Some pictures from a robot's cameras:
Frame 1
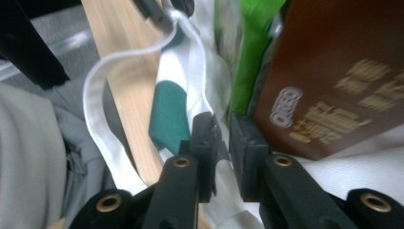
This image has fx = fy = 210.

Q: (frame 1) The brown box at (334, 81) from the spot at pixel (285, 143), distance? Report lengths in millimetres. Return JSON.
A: {"result_mm": 69}
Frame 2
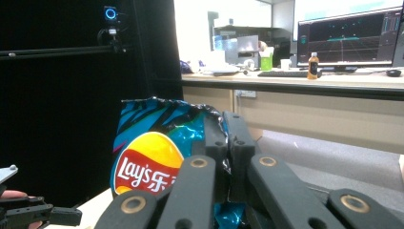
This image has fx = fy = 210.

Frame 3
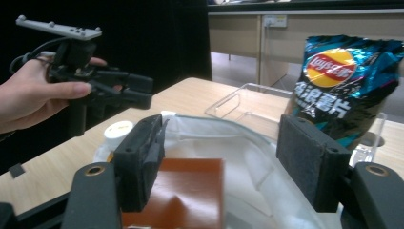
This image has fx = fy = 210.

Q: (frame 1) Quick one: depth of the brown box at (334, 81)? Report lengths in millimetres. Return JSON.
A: {"result_mm": 86}
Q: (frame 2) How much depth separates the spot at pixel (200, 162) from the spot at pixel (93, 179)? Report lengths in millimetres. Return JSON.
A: {"result_mm": 1270}
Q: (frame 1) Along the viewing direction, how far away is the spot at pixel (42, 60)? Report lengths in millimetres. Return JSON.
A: {"result_mm": 376}
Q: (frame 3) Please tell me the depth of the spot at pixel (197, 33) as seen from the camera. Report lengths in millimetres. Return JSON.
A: {"result_mm": 1422}
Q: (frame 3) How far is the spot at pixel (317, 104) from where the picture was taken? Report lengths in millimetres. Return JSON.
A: {"result_mm": 297}
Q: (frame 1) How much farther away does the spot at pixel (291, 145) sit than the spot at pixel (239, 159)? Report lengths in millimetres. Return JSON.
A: {"result_mm": 63}
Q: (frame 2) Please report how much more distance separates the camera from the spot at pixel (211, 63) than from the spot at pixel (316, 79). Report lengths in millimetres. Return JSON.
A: {"result_mm": 876}
